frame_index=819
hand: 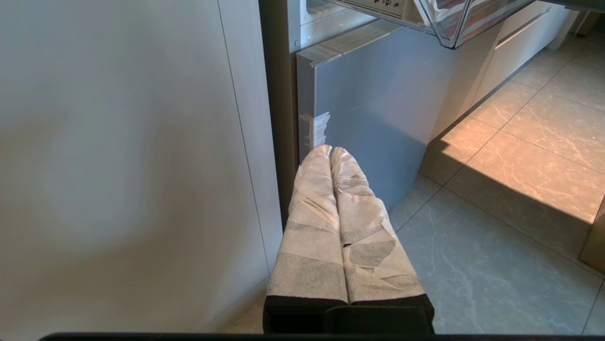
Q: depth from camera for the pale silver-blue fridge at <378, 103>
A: 69.0 centimeters
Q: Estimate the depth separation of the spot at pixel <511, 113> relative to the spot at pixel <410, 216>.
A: 46.9 centimeters
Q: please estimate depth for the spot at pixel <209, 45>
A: 42.0 centimeters
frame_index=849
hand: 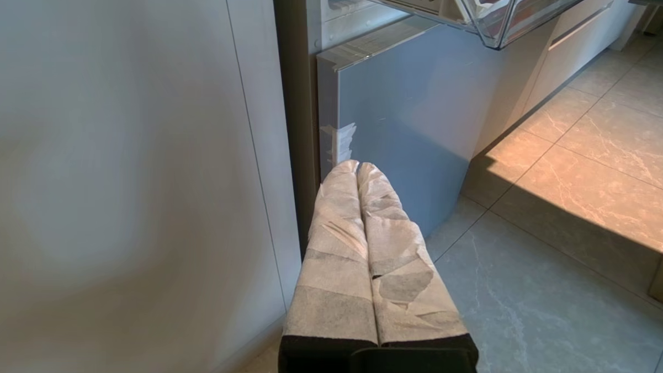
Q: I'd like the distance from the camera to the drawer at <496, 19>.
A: 39.7 centimeters
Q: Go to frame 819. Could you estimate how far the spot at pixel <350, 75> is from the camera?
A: 55.5 centimeters
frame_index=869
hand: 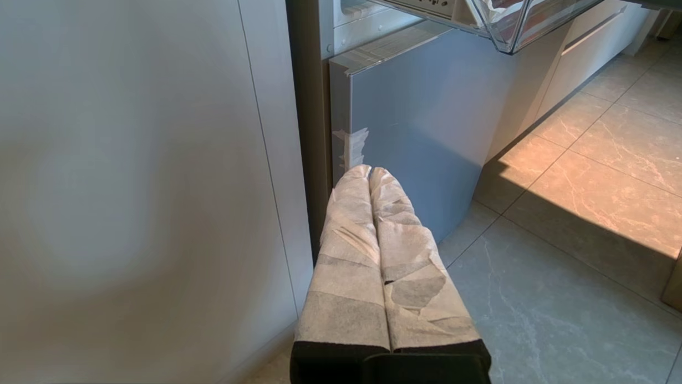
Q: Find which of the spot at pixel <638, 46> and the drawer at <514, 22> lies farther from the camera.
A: the spot at pixel <638, 46>
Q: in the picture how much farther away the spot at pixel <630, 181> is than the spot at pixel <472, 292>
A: 34.2 centimeters
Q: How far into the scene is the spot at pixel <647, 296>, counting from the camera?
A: 109.6 centimeters
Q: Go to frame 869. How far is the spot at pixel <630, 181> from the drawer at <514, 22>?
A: 145.9 centimeters
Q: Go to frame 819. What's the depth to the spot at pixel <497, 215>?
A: 122.1 centimeters
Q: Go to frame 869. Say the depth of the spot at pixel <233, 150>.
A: 50.7 centimeters
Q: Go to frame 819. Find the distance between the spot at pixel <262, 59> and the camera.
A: 50.3 centimeters
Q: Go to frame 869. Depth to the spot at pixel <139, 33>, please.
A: 35.0 centimeters
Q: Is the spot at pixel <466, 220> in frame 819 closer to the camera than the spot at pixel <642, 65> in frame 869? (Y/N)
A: Y
